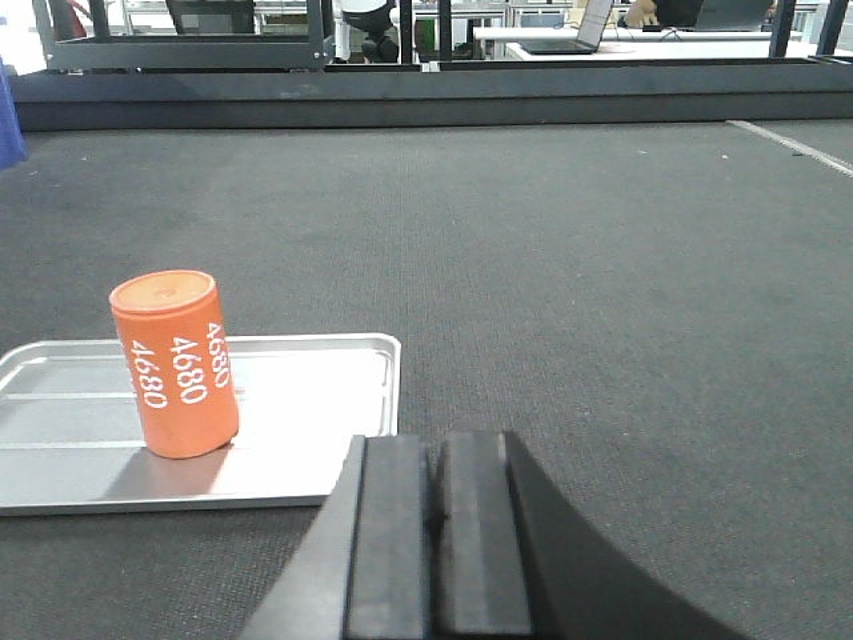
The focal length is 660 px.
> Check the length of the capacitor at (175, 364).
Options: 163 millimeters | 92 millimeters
92 millimeters
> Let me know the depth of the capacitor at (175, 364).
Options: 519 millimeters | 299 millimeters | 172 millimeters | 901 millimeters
299 millimeters
